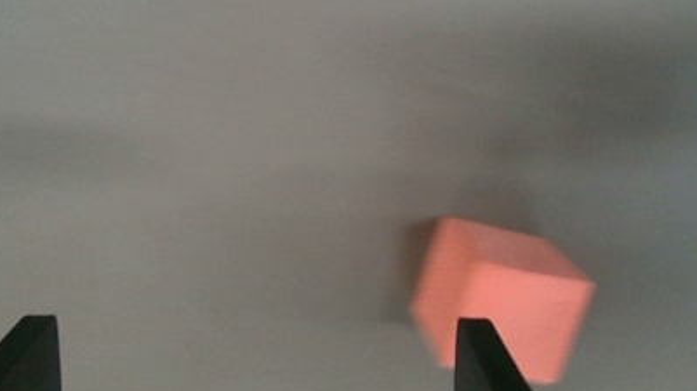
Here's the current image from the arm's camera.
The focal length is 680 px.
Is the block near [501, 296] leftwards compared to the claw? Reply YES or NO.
NO.

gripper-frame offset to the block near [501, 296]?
10.8 cm to the right / 4.7 cm down / 15.9 cm forward.

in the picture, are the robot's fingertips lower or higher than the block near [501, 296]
Lower.

